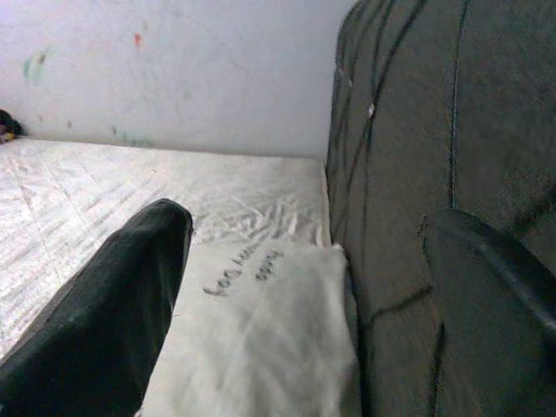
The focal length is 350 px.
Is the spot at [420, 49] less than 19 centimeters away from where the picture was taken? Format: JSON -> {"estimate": false}
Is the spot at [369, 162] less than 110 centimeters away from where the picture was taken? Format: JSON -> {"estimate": true}
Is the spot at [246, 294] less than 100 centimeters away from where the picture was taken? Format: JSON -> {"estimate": true}
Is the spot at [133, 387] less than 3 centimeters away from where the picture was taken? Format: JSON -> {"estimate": false}
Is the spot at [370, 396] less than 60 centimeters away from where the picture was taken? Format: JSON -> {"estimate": true}
